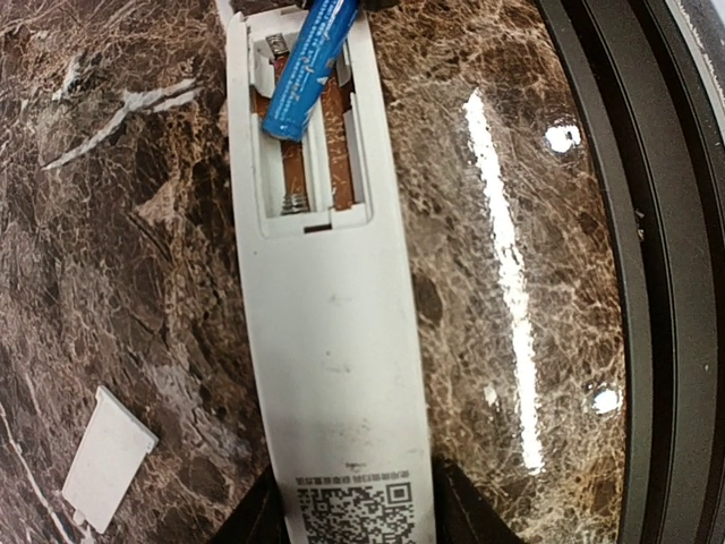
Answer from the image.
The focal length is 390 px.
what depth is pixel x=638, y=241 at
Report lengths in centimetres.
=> 8.9 cm
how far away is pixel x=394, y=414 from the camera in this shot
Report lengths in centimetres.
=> 7.5 cm
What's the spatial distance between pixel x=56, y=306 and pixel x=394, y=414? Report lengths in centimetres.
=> 12.0 cm
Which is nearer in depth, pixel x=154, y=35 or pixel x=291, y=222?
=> pixel x=291, y=222
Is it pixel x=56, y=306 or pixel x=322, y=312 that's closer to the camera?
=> pixel x=322, y=312
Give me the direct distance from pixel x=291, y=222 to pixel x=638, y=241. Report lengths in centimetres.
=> 9.4 cm
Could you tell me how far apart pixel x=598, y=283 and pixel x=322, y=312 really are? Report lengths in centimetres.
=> 7.4 cm
